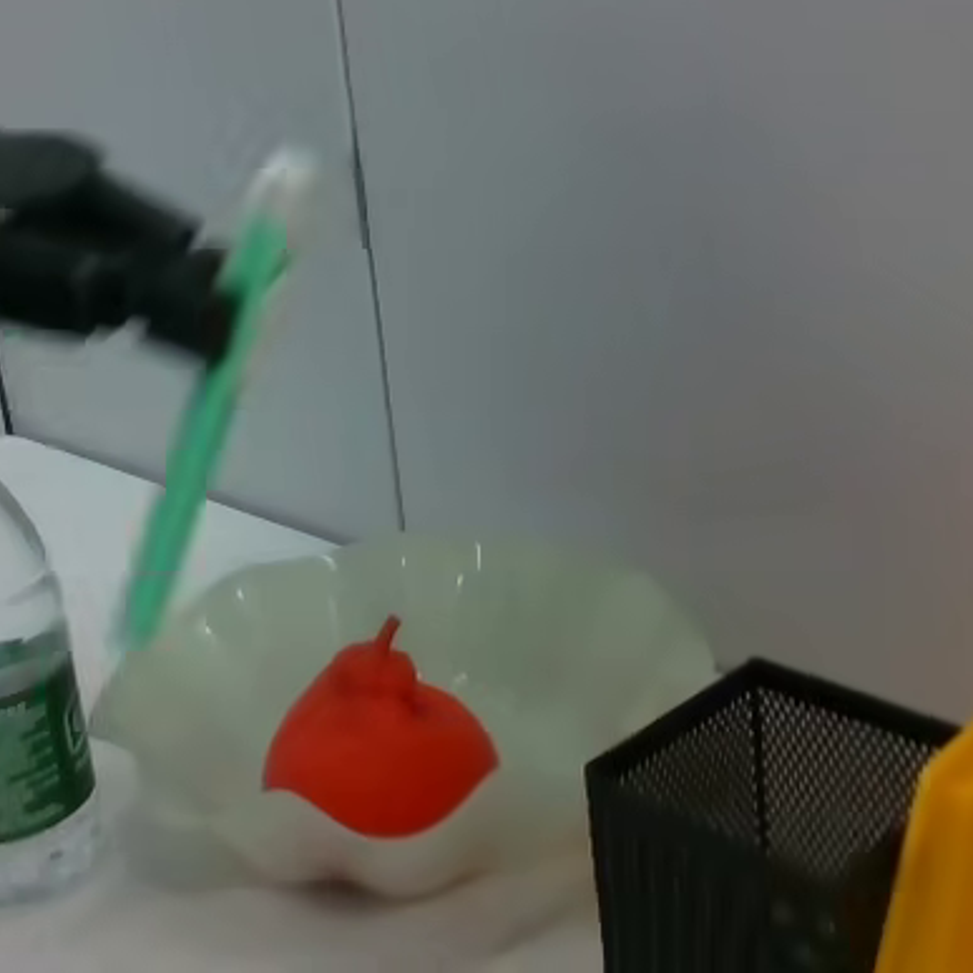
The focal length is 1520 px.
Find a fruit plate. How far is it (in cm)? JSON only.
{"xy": [564, 647], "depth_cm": 60.5}
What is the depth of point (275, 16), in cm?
71.7
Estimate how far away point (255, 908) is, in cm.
51.6
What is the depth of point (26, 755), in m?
0.51
